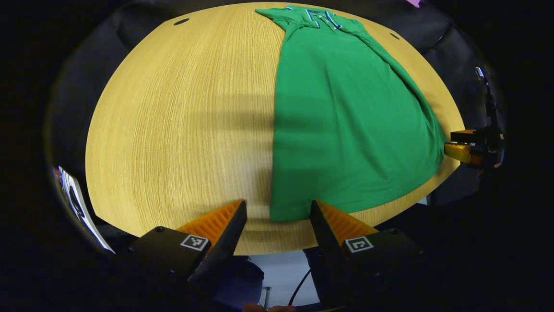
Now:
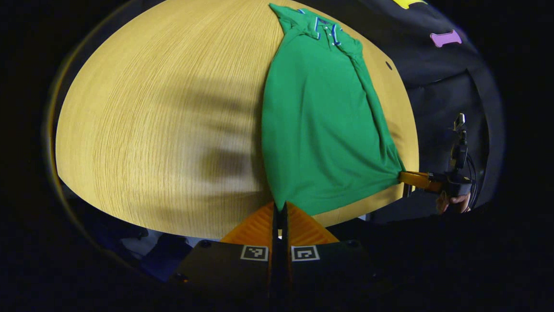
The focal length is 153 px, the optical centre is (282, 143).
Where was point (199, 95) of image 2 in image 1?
[225, 107]
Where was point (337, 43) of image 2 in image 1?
[338, 26]
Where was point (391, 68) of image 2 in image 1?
[397, 38]
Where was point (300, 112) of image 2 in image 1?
[336, 98]
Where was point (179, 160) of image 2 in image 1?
[222, 177]
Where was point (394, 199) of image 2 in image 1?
[451, 171]
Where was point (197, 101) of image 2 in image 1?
[224, 113]
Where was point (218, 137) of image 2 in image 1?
[258, 143]
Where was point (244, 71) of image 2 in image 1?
[262, 73]
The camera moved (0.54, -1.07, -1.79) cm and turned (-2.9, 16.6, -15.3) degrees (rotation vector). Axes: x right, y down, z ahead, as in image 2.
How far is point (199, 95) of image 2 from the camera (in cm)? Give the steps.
Match in image 1: (225, 107)
Lens distortion: too large to triangulate
Depth ~ 15.1 cm
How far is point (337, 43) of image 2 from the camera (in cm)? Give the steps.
Match in image 1: (338, 26)
Lens distortion: too large to triangulate
Depth ~ 28.8 cm
